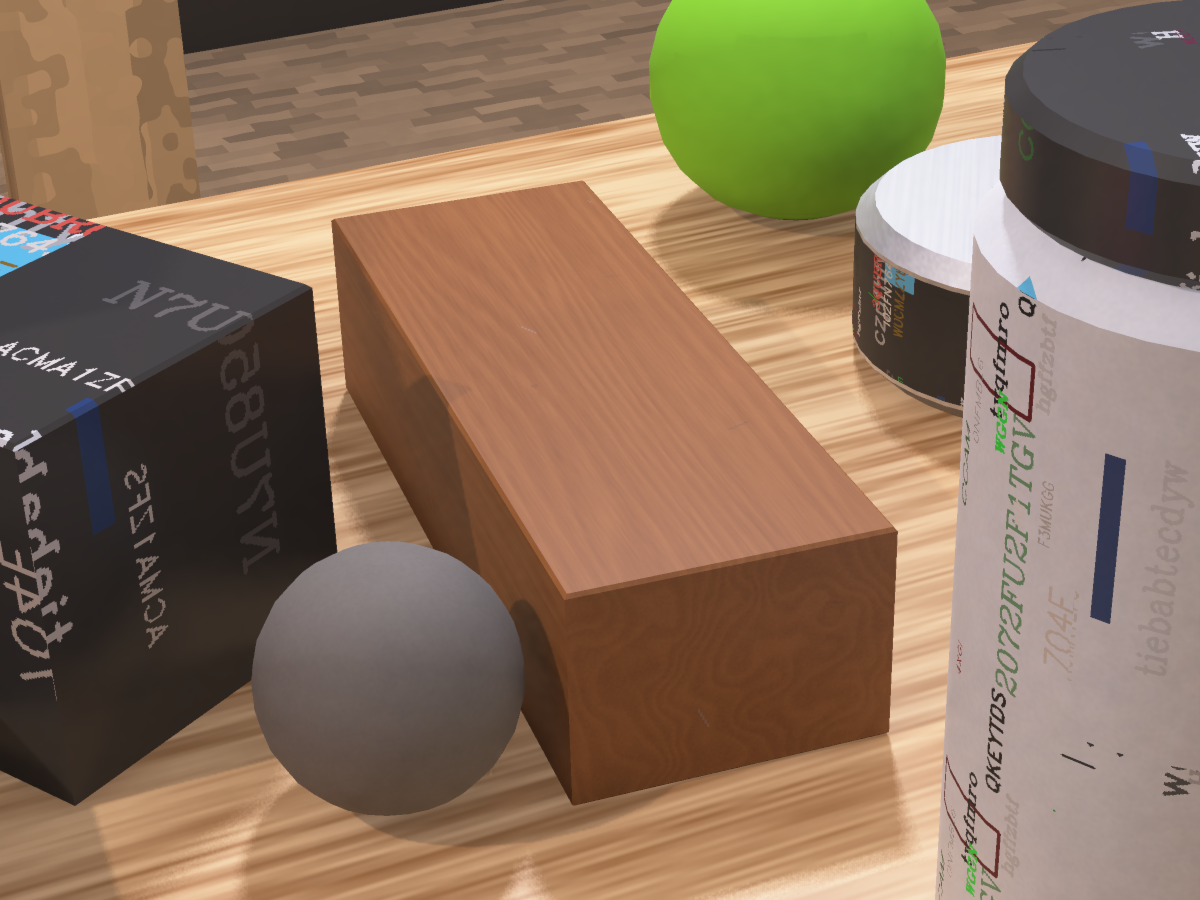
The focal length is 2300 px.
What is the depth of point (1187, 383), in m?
0.253
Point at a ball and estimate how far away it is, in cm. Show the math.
Pixel: (388, 678)
Endpoints: (284, 767), (492, 589)
Apparent span = √((492 - 284)² + (767 - 589)²) = 274 px
Real span ≈ 4.2 cm
Depth = focal length × real span / apparent span = 2300 × 4.2 / 274 = 35.3 cm
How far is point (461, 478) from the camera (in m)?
0.401
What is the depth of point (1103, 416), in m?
0.261
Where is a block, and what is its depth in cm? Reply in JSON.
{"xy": [616, 490], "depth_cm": 37.5}
